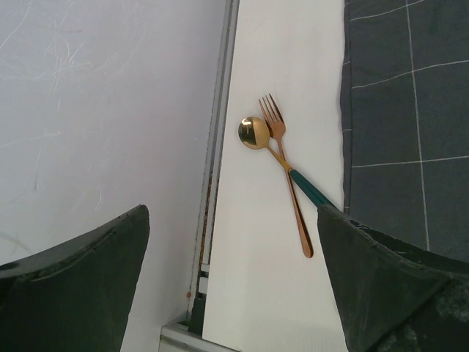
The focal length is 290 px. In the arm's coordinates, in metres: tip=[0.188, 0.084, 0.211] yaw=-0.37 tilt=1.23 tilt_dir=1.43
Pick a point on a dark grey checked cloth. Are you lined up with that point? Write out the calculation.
Dark grey checked cloth: at (404, 94)
Spot straight below the gripper: (331, 237)
Gap right in the picture ≈ 0.093 m
Gap up in the picture ≈ 0.144 m
Picture right, in the arm's axes = (cos(yaw), sin(yaw)) = (cos(-0.37), sin(-0.37)) = (0.932, -0.362)
Picture up, in the arm's axes = (-sin(yaw), cos(yaw)) = (0.362, 0.932)
Move = gap right * picture right + gap up * picture up = 0.093 * (0.932, -0.362) + 0.144 * (0.362, 0.932) = (0.139, 0.101) m
Target = tip + move = (0.188, 0.084) + (0.139, 0.101) = (0.327, 0.185) m
Distance to move = sqrt(0.139^2 + 0.101^2) = 0.172 m
Lined up (within 0.02 m)? 0.172 >= 0.02, so no
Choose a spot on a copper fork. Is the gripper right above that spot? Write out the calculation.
Copper fork: at (272, 116)
Spot straight below the gripper: (331, 237)
Gap right in the picture ≈ -0.061 m
Gap up in the picture ≈ 0.164 m
Picture right, in the arm's axes = (cos(yaw), sin(yaw)) = (cos(-0.37), sin(-0.37)) = (0.932, -0.362)
Picture up, in the arm's axes = (-sin(yaw), cos(yaw)) = (0.362, 0.932)
Move = gap right * picture right + gap up * picture up = -0.061 * (0.932, -0.362) + 0.164 * (0.362, 0.932) = (0.003, 0.175) m
Target = tip + move = (0.188, 0.084) + (0.003, 0.175) = (0.191, 0.259) m
Distance to move = sqrt(0.003^2 + 0.175^2) = 0.175 m
Lined up (within 0.02 m)? 0.175 >= 0.02, so no
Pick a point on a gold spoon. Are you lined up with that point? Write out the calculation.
Gold spoon: at (253, 130)
Spot straight below the gripper: (331, 237)
Gap right in the picture ≈ -0.082 m
Gap up in the picture ≈ 0.141 m
Picture right, in the arm's axes = (cos(yaw), sin(yaw)) = (cos(-0.37), sin(-0.37)) = (0.932, -0.362)
Picture up, in the arm's axes = (-sin(yaw), cos(yaw)) = (0.362, 0.932)
Move = gap right * picture right + gap up * picture up = -0.082 * (0.932, -0.362) + 0.141 * (0.362, 0.932) = (-0.025, 0.161) m
Target = tip + move = (0.188, 0.084) + (-0.025, 0.161) = (0.163, 0.245) m
Distance to move = sqrt((-0.025)^2 + 0.161^2) = 0.163 m
Lined up (within 0.02 m)? 0.163 >= 0.02, so no
